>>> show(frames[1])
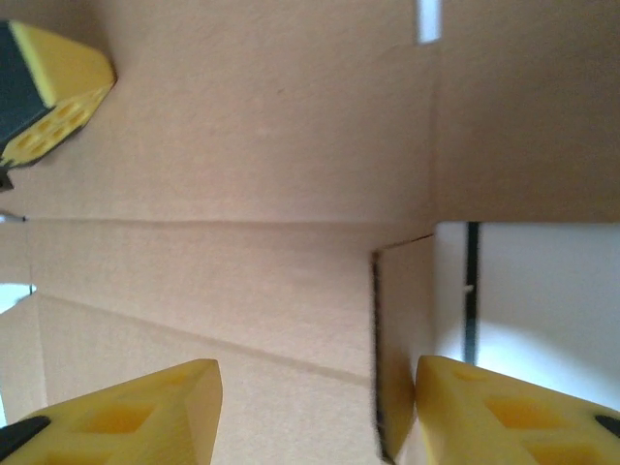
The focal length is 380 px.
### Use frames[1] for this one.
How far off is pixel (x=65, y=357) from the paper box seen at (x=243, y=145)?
210 millimeters

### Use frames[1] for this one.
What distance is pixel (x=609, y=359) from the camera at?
92 millimeters

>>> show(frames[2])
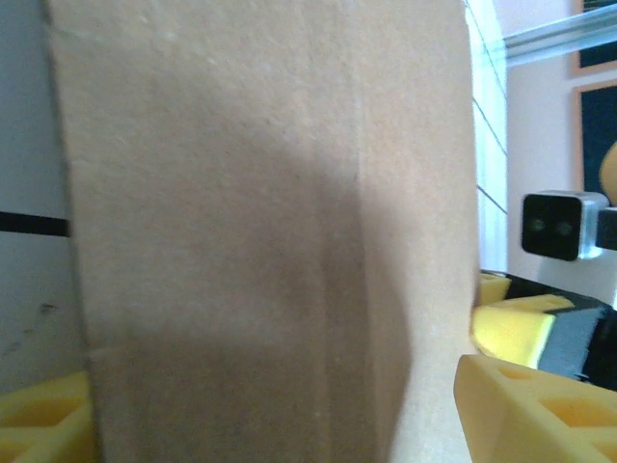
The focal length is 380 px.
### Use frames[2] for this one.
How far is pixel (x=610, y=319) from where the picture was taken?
207 millimeters

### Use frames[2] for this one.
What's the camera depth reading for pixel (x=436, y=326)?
144 millimeters

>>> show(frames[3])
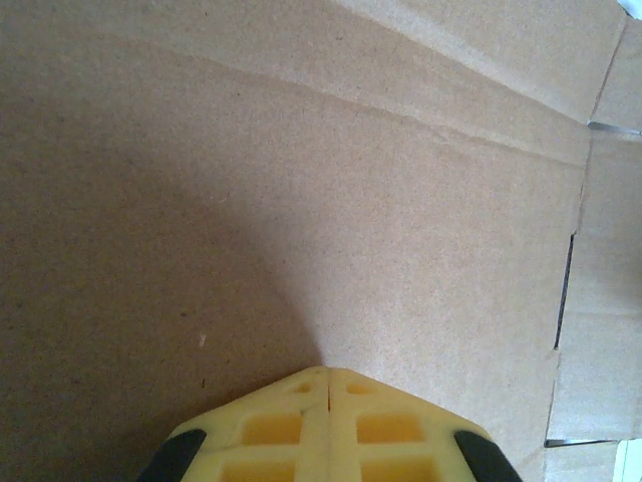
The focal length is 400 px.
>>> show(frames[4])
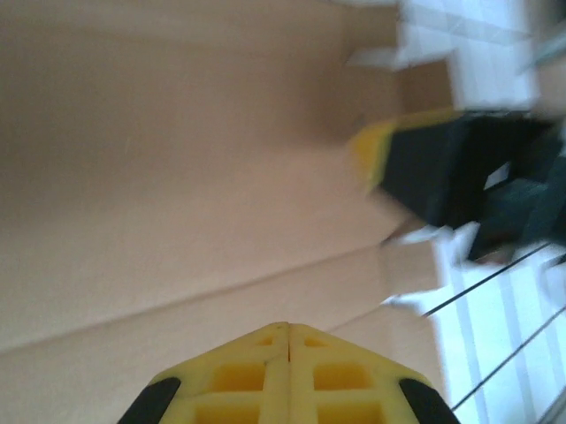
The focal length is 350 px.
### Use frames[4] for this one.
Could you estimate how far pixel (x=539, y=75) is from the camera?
529 millimeters

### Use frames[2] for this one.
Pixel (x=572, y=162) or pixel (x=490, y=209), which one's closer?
Pixel (x=490, y=209)

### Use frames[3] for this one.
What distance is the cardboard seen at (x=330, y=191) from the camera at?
90 millimeters

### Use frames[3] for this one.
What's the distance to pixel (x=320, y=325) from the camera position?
94 millimeters

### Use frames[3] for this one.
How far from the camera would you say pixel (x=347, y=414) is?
69 millimeters

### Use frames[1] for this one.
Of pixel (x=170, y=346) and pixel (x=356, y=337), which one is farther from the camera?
Pixel (x=170, y=346)

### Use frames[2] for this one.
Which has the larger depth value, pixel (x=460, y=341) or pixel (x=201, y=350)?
Pixel (x=460, y=341)

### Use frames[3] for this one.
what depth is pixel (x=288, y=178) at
83 millimeters

